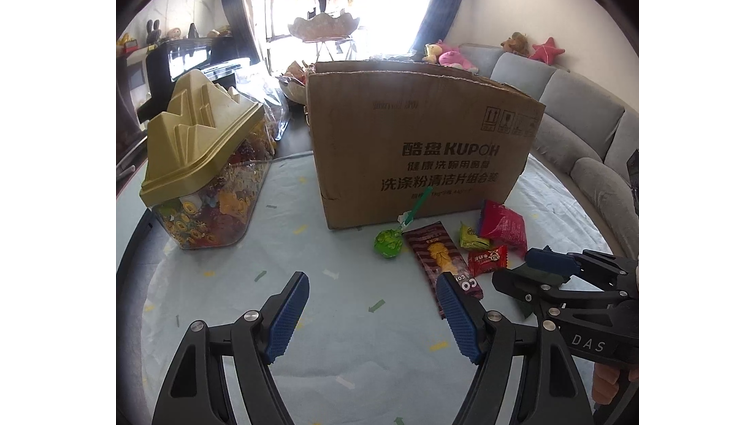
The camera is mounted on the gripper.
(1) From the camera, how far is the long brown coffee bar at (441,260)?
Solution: 0.181 metres.
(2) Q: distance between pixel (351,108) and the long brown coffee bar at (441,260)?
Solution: 0.147 metres.
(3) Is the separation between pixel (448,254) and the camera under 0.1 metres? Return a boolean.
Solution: False
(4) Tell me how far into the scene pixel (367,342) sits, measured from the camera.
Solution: 0.135 metres.
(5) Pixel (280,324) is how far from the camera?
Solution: 0.070 metres.
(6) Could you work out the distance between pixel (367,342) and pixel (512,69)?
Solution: 2.203 metres.
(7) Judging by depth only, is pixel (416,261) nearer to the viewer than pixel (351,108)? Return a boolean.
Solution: False
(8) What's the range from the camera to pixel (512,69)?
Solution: 1.267 metres.
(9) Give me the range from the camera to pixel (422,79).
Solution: 0.118 metres.
